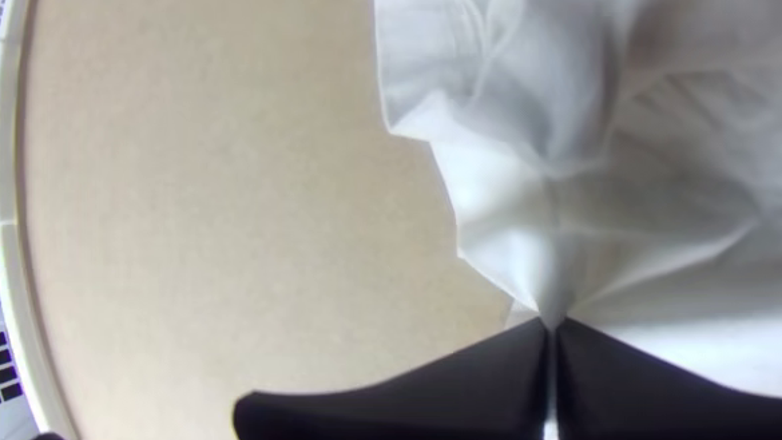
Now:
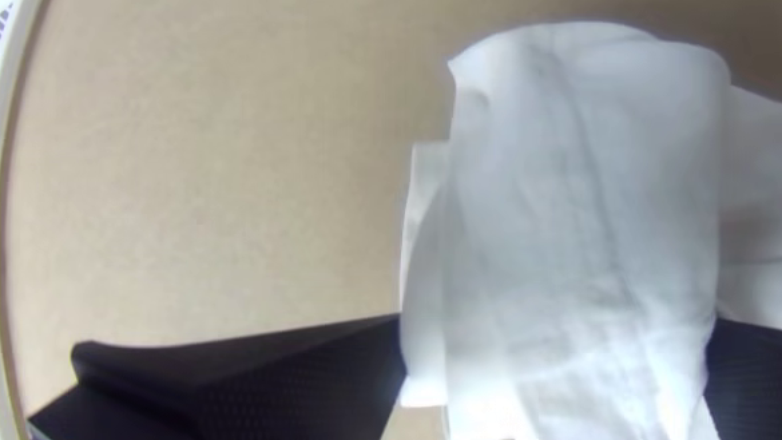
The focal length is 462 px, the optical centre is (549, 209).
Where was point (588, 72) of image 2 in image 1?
out of view
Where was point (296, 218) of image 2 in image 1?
out of view
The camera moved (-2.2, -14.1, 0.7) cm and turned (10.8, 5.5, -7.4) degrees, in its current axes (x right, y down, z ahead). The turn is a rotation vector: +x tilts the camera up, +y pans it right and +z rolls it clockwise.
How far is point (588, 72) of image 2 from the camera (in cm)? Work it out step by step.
Match in image 1: out of view, so can't triangulate
Depth by eye ≈ 9.8 cm
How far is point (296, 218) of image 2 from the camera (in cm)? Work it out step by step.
Match in image 1: out of view, so can't triangulate
Depth by eye ≈ 14.1 cm
